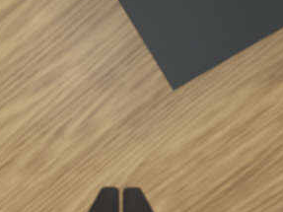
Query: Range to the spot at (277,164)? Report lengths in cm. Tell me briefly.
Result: I'd say 50.3 centimetres.
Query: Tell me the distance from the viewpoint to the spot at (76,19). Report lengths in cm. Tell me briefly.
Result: Roughly 42.8 centimetres from the viewpoint.
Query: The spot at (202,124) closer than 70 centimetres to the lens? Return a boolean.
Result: true
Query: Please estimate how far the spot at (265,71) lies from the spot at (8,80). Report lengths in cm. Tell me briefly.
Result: 27.6 centimetres or so.
